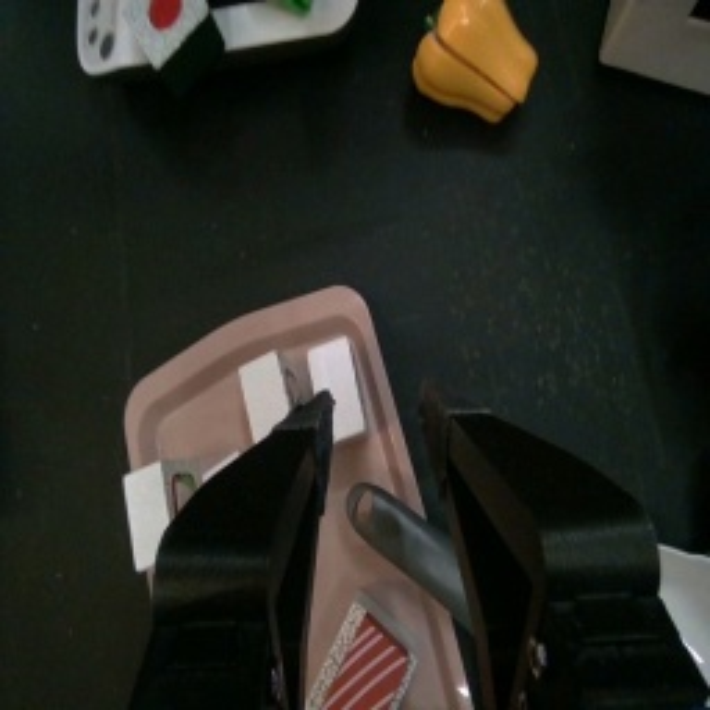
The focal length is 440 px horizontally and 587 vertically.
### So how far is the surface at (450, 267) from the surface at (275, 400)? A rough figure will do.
0.11 m

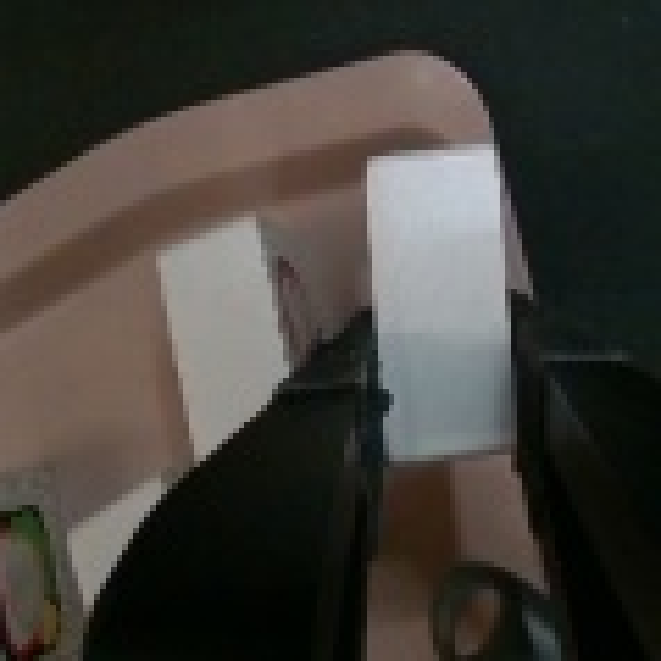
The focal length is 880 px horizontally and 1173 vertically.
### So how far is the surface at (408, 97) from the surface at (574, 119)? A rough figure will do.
0.04 m

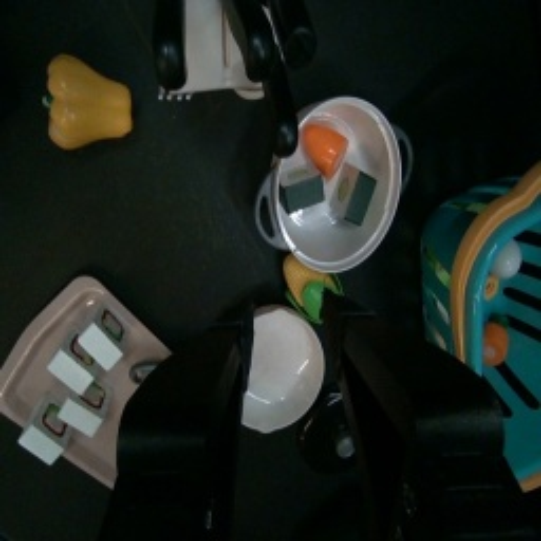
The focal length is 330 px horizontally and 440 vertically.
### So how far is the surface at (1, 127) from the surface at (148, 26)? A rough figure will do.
0.14 m

